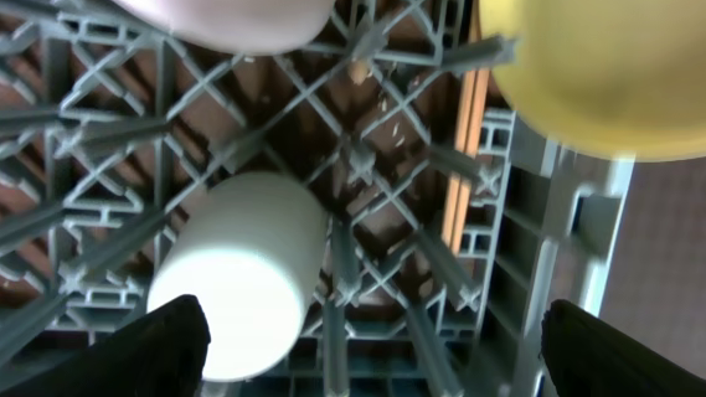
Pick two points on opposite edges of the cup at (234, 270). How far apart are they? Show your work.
Actual size ~ 5.6 cm
Endpoints: (180, 237), (305, 313)
Size in the image = sqrt((305 - 180)**2 + (313 - 237)**2) = 146 px
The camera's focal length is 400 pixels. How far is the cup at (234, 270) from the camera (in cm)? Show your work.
Depth = focal length * actual size / size in the image = 400 * 5.6 / 146 = 15.3 cm
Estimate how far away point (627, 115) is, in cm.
14.6
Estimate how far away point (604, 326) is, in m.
0.08
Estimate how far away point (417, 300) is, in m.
0.27
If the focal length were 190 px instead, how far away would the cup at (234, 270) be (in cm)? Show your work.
Depth = focal length * actual size / size in the image = 190 * 5.6 / 146 = 7.3 cm
